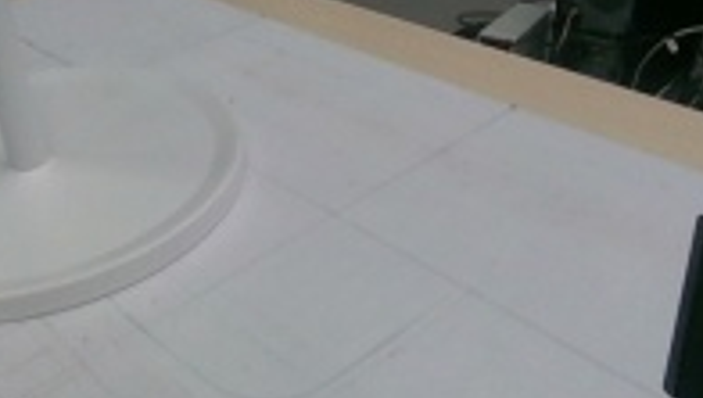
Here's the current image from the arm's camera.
### I want to know how far the surface at (346,152) is from the camera.
A) 77 cm
B) 19 cm
C) 38 cm
C)

### How far is the surface at (622,37) away from the surface at (496,105)?
A) 197 cm
B) 293 cm
C) 132 cm
D) 89 cm
C)

### Range to the surface at (496,105)?
A) 72 cm
B) 42 cm
B)

### I need to know: is the surface at (216,77) nearer the camera than the surface at (213,324) is?
A) Yes
B) No
B)

